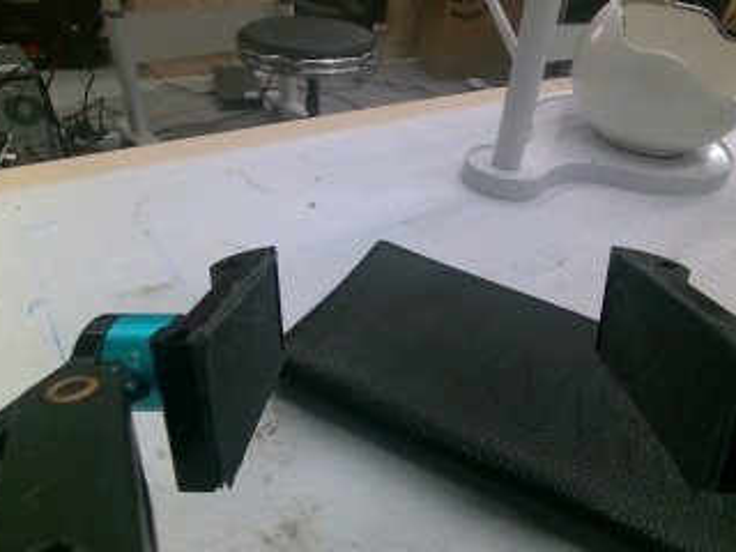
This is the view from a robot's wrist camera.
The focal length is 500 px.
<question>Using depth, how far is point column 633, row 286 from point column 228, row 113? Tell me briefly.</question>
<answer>I get 206.1 cm.</answer>
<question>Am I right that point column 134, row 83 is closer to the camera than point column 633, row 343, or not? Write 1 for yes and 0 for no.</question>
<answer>0</answer>
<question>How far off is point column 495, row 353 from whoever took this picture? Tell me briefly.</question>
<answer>19.4 cm or so.</answer>
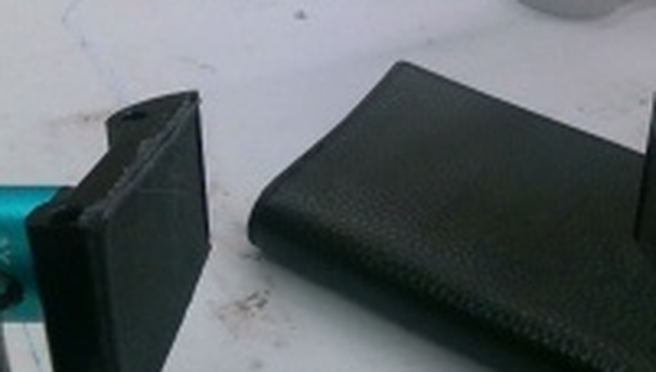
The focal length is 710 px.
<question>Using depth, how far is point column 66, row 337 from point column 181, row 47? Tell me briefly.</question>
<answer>I get 22.5 cm.</answer>
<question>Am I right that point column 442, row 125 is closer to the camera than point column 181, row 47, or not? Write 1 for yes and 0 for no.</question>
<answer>1</answer>
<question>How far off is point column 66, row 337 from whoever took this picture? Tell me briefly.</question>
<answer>7.7 cm or so.</answer>
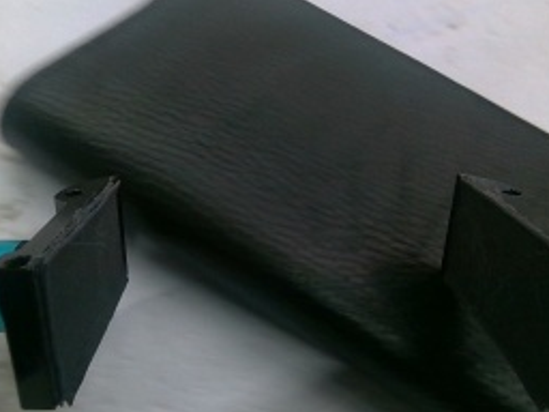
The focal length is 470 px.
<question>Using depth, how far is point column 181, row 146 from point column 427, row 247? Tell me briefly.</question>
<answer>I get 5.9 cm.</answer>
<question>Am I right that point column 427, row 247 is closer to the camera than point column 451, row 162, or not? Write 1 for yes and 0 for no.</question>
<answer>1</answer>
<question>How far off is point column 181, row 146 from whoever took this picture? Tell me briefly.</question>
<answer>10.8 cm or so.</answer>
